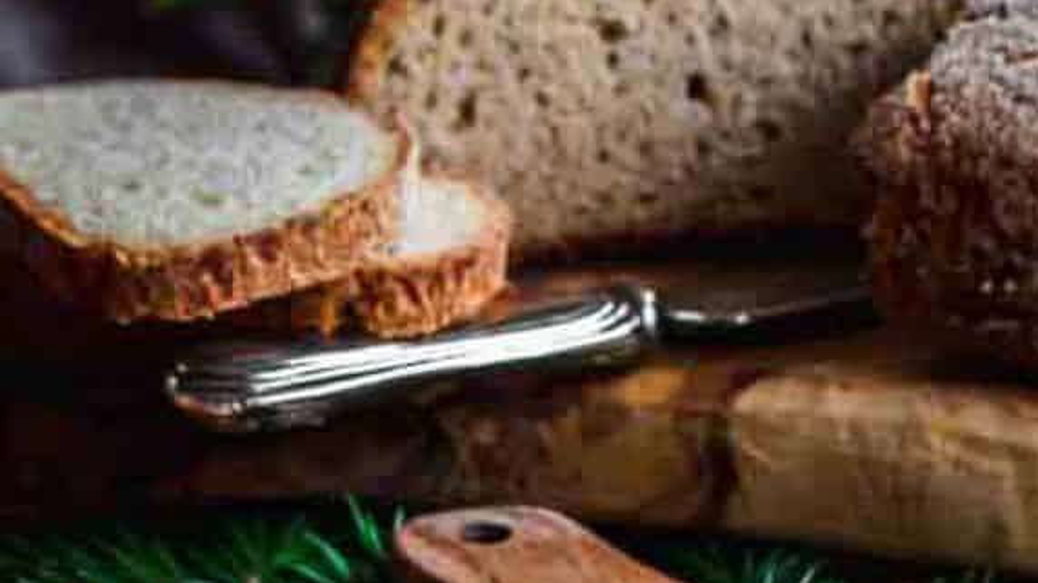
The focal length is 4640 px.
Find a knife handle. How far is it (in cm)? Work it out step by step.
Pixel: (402, 367)
Opposite edges: (175, 402), (653, 320)
Span in pixels = sqrt((653 - 175)^2 + (402 - 320)^2) = 485 px
Real span: about 6.9 cm
Depth = focal length * real span / span in pixels = 4640 * 6.9 / 485 = 66.0 cm
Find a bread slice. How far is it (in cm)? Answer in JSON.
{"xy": [160, 186], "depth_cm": 68.2}
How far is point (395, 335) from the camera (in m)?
0.679
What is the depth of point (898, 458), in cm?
65.7
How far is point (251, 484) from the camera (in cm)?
68.4
